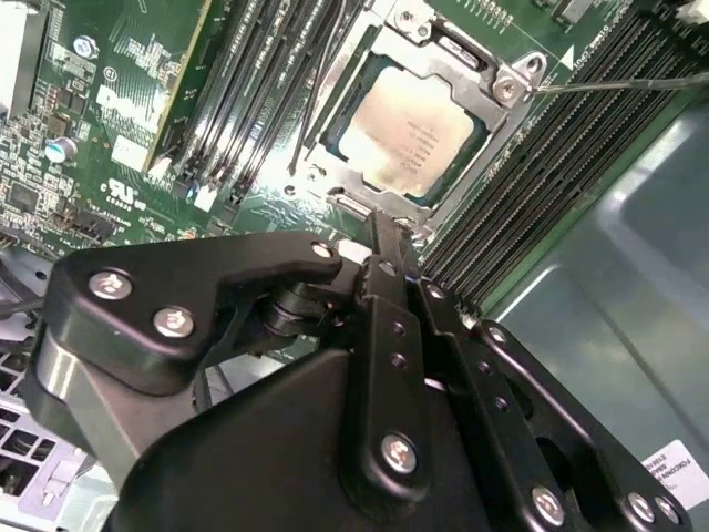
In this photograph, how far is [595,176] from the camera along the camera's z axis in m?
0.190

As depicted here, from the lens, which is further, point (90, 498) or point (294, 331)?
point (90, 498)

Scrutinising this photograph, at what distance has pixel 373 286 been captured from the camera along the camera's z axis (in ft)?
0.360

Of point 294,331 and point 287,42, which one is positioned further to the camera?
point 287,42

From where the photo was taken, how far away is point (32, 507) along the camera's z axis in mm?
195

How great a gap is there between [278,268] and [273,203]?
10.9 centimetres

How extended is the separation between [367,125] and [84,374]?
139 mm

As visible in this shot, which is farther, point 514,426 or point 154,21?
point 154,21

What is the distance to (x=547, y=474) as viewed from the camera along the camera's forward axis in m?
0.072

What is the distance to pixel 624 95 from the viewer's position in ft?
0.569

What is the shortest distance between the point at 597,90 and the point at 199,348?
7.03 inches

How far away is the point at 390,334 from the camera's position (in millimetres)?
90

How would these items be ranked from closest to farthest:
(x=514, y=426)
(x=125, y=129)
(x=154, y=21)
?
1. (x=514, y=426)
2. (x=154, y=21)
3. (x=125, y=129)

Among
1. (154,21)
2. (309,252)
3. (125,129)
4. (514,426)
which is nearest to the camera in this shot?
(514,426)

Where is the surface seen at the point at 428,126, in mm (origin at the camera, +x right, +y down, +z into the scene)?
(30, -55, 175)

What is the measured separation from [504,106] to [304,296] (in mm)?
121

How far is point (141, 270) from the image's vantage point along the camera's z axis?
7.6cm

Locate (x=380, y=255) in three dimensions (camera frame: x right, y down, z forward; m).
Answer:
(0.008, -0.002, 0.134)

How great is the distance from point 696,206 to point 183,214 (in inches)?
8.30

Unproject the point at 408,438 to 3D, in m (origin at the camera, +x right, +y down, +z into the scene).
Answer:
(0.008, 0.026, 0.066)

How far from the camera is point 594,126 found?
0.180 meters

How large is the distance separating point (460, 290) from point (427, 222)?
0.044 m

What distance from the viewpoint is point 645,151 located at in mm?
188
